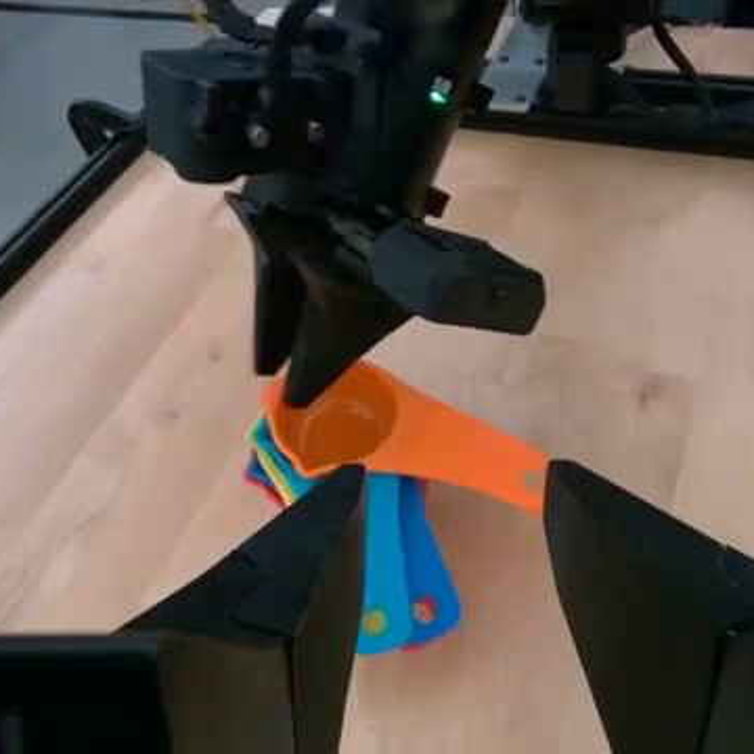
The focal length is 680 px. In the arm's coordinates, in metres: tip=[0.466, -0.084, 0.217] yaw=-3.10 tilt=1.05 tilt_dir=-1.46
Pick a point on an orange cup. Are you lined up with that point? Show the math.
Orange cup: at (346, 426)
Going straight down, the gripper lands: below the picture
Offset right in the picture ≈ -0.054 m
Offset up in the picture ≈ 0.133 m
Picture right, in the arm's axes = (cos(yaw), sin(yaw)) = (cos(-3.10), sin(-3.10)) = (-0.999, -0.042)
Picture up, in the arm's axes = (-sin(yaw), cos(yaw)) = (0.042, -0.999)
Move = offset right × picture right + offset up × picture up = -0.054 × (-0.999, -0.042) + 0.133 × (0.042, -0.999) = (0.060, -0.131) m
New position = tip + move = (0.466, -0.084) + (0.060, -0.131) = (0.526, -0.215) m
Length of the move = √(0.060² + (-0.131)²) = 0.144 m
Lined up (within 0.02 m)? 0.144 ≥ 0.02, so no
